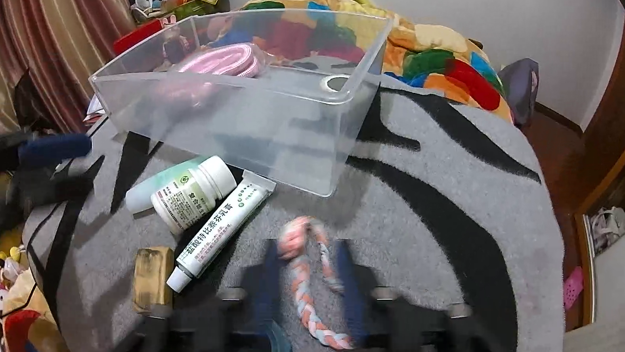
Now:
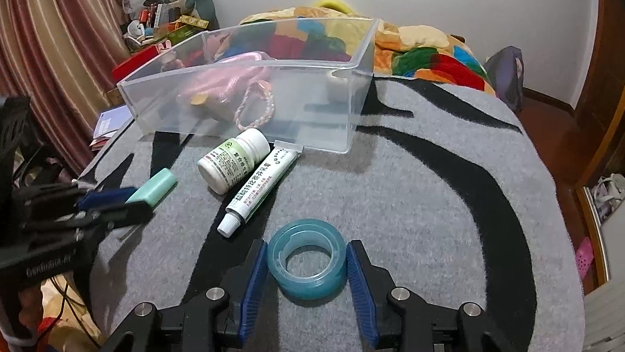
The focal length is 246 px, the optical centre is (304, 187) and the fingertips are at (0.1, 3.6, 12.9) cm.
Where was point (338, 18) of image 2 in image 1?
[351, 10]
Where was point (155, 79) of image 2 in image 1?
[124, 80]
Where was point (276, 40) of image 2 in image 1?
[280, 27]
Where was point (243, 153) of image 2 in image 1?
[199, 194]
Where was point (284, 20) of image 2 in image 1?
[292, 8]
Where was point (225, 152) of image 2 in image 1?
[179, 192]
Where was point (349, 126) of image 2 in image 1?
[337, 159]
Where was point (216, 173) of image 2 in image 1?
[167, 216]
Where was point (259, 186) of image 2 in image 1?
[214, 238]
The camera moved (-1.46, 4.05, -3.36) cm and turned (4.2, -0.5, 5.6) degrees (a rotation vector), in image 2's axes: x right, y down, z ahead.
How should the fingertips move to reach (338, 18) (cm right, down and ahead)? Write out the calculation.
Same point in image 1: (351, 10)
Lens distortion: too large to triangulate
Estimated depth ≈ 22.8 cm
Right of the camera ≈ 3.9 cm
Down from the camera ≈ -19.1 cm
Offset = (right, down, depth) - fingertips = (3.9, -19.1, 22.8) - (0.1, 3.6, 12.9) = (3.8, -22.7, 9.9) cm
Between the fingers? no
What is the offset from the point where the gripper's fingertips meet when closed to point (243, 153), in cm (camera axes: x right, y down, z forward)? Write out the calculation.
Same point in image 1: (199, 194)
Lens distortion: small
Without the rotation = (199, 194) rotated by (-4.2, 0.5, -5.6) degrees = (203, 222)
Parallax in y = 222 - 153 = 69 px
Pixels from centre = 222 - 187 = 35 px
Depth = (focal length × move down - pixels from centre × move ahead) / parallax = (246 × 4.05 - 35 × (-3.36)) / 69 = (996.3 - (-117.6)) / 69 = 1113.9 / 69 = 16.1 cm
Right of the camera = (x - centre x) × depth / focal length = (243 - 304) × 16.1 / 246 = -4.0 cm
Down from the camera = (y - centre y) × depth / focal length = (153 - 187) × 16.1 / 246 = -2.2 cm
Offset = (right, down, depth) - fingertips = (-4.0, -2.2, 16.1) - (0.1, 3.6, 12.9) = (-4.1, -5.8, 3.2) cm
Between the fingers? no
